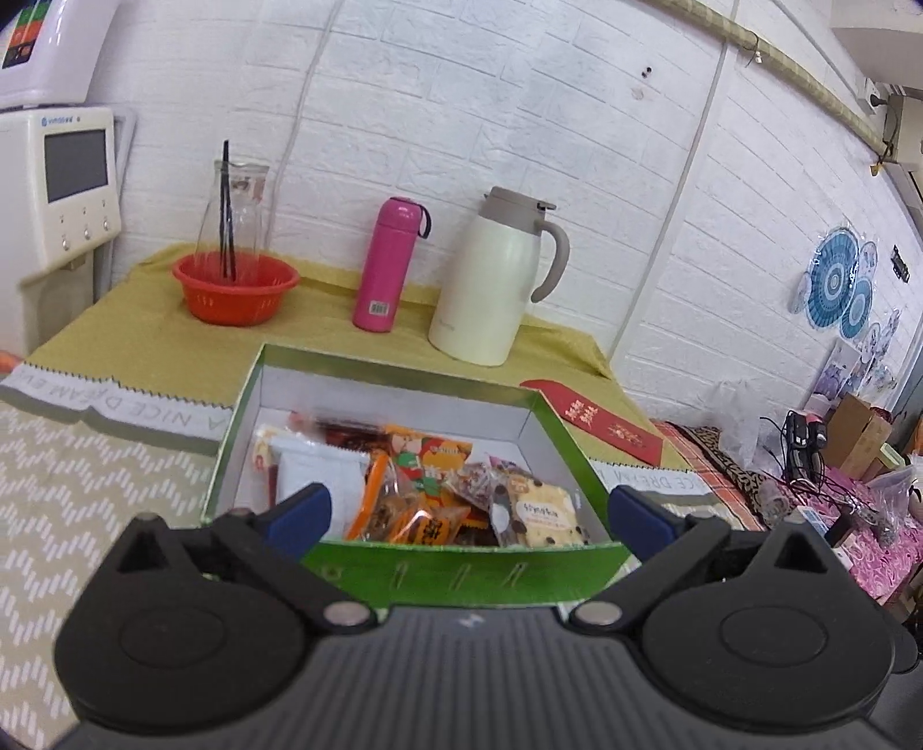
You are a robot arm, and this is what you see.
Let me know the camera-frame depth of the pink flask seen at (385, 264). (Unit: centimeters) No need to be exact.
58 centimeters
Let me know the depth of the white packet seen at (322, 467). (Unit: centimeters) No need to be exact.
28 centimeters
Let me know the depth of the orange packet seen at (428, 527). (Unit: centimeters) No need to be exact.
24 centimeters
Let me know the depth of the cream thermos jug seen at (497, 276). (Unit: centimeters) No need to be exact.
59 centimeters
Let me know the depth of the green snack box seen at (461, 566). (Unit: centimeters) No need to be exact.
23 centimeters
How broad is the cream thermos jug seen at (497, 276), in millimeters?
144 millimeters
